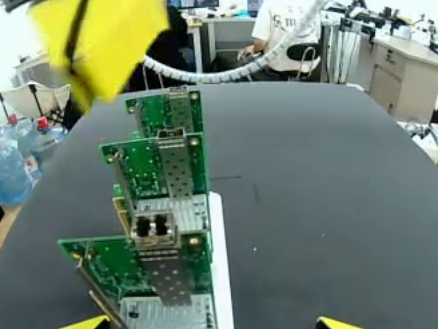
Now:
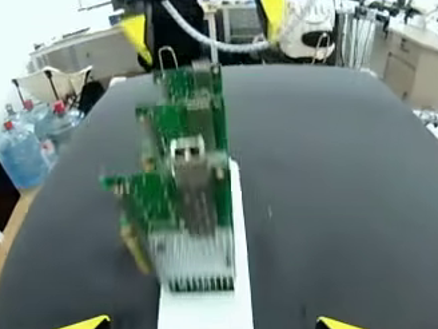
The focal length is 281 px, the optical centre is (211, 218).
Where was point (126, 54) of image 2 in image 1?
hidden
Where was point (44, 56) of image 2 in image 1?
[29, 70]
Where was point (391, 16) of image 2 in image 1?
[377, 27]
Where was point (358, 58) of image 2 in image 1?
[344, 70]
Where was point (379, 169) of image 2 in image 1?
[372, 195]
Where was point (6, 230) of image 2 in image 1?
out of view
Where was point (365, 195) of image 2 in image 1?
[357, 226]
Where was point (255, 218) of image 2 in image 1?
[239, 254]
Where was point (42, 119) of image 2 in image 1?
[25, 135]
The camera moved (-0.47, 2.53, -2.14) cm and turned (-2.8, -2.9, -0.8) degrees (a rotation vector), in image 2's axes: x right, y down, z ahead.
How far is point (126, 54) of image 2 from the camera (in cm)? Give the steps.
Match in image 1: hidden, so can't triangulate
Depth ≈ 258.0 cm
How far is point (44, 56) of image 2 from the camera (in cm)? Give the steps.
Match in image 1: (29, 70)
Lens distortion: too large to triangulate
Depth ≈ 208.8 cm
